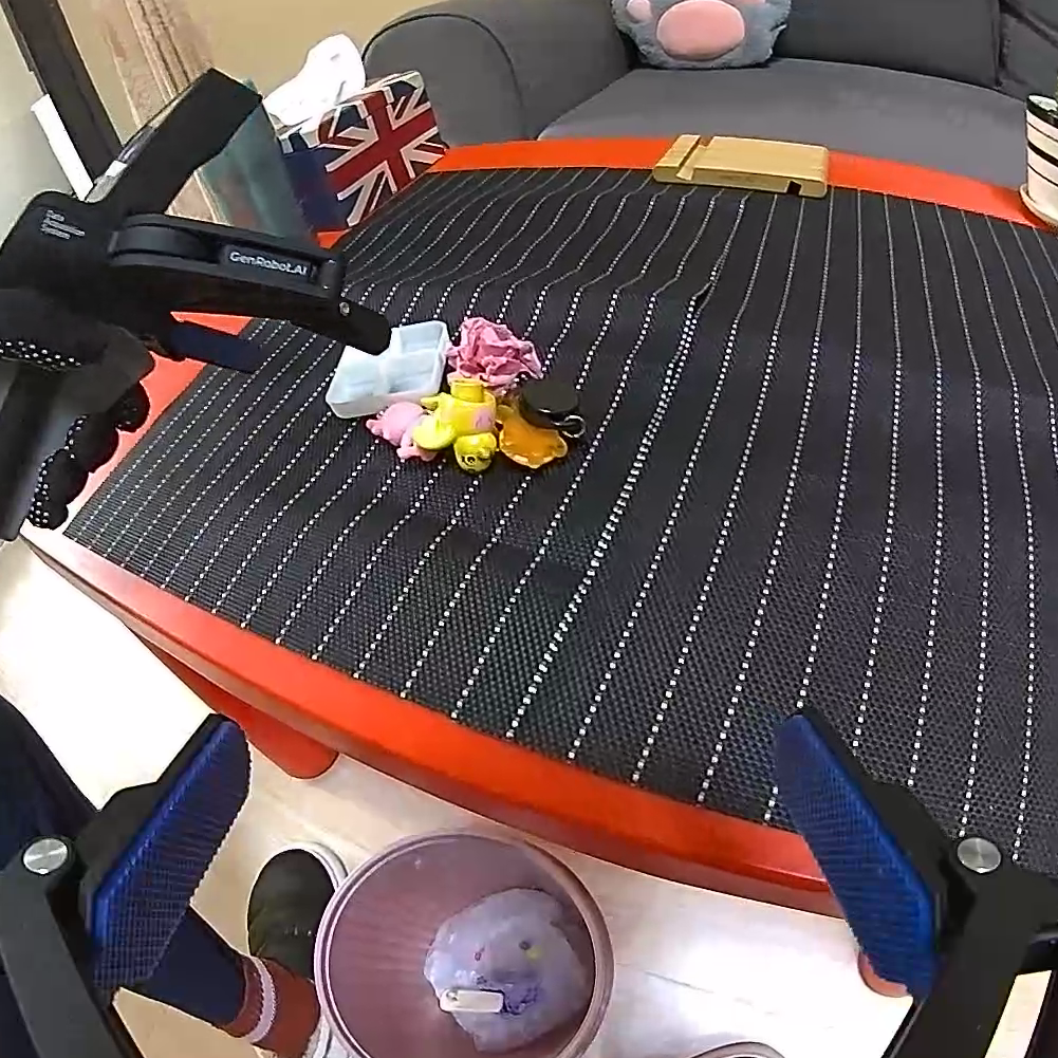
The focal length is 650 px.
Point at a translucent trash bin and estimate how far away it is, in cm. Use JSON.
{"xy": [350, 954], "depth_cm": 41.5}
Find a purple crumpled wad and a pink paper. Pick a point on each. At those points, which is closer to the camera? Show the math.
Purple crumpled wad: at (508, 965), depth ≈ 50.2 cm
Pink paper: at (498, 352), depth ≈ 27.4 cm
Comparison: 27.4 < 50.2
Answer: pink paper
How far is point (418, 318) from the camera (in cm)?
35.4
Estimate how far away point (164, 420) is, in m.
0.365
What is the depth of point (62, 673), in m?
0.918
